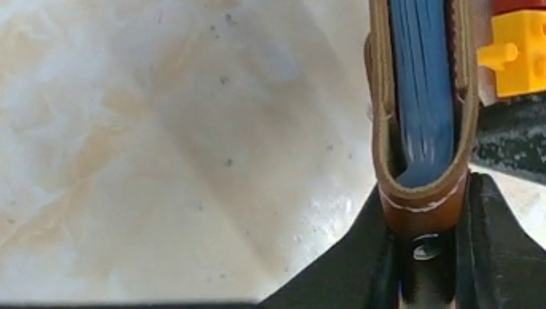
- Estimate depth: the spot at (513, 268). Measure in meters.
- 0.093 meters
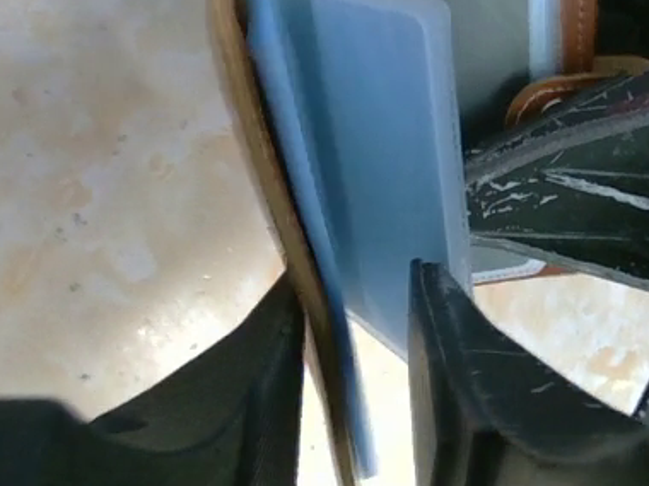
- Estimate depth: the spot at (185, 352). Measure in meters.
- 0.240 meters
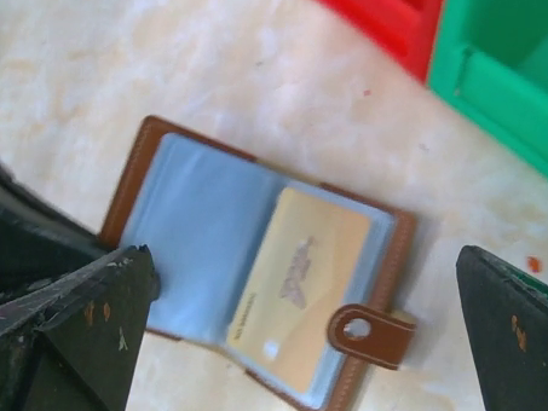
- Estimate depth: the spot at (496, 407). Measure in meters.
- 0.117 meters
